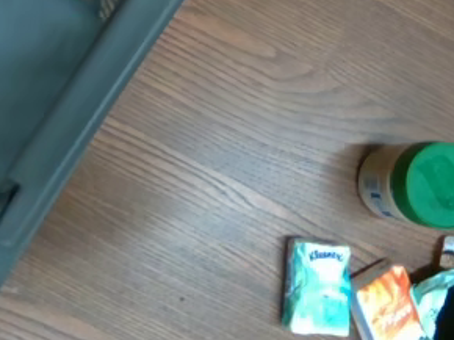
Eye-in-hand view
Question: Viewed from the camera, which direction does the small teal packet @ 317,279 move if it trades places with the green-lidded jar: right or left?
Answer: Right.

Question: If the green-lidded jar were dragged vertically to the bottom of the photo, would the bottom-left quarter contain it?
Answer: No.

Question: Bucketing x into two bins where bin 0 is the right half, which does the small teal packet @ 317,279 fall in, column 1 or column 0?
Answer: Column 0.

